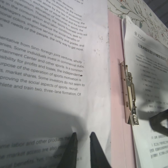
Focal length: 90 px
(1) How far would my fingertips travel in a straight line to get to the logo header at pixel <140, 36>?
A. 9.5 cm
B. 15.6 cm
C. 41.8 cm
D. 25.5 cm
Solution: D
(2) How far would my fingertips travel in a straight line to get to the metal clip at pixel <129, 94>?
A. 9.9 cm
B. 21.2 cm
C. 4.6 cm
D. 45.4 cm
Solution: A
